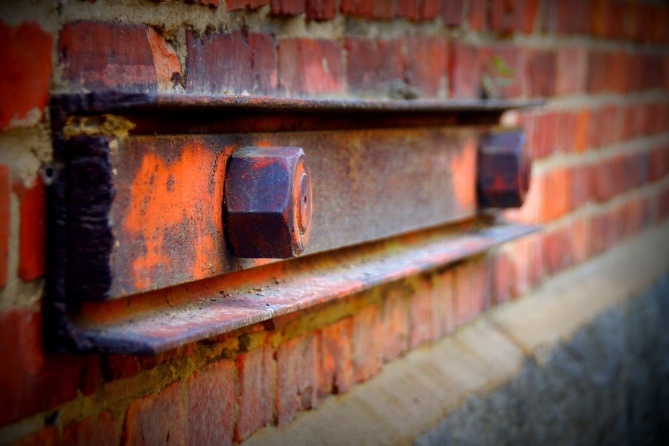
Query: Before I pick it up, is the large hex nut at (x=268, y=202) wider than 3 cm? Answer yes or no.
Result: yes
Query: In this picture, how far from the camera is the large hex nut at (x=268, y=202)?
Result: 0.843 m
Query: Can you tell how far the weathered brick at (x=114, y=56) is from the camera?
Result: 0.796 m
